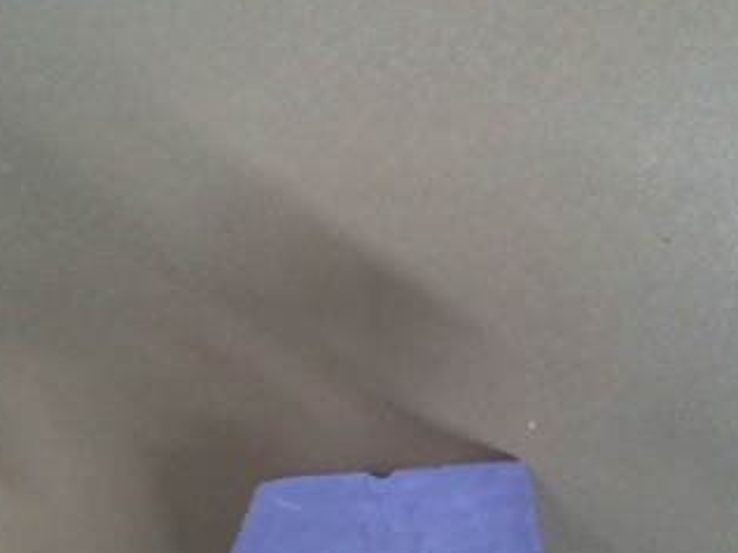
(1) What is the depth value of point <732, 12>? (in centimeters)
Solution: 17.1
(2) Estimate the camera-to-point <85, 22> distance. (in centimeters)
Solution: 17.9
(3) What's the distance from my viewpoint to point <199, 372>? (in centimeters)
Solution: 19.6
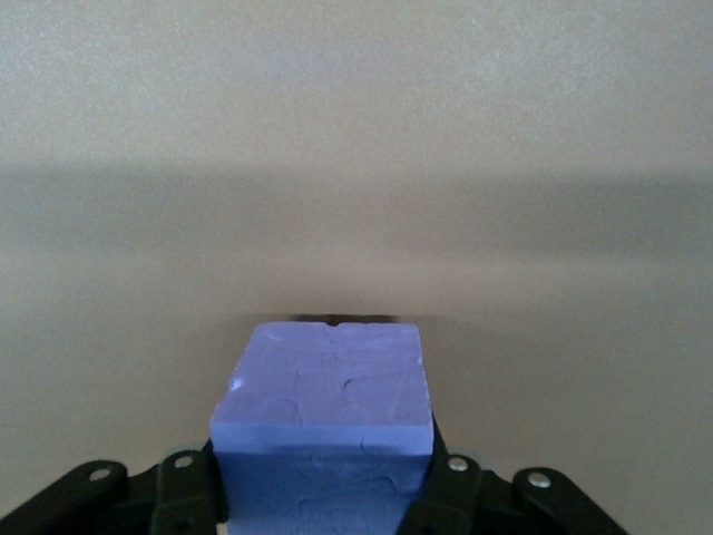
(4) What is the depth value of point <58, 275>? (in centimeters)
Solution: 16.9
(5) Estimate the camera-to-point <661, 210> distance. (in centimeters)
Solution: 16.3
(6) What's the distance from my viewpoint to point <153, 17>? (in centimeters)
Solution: 14.2
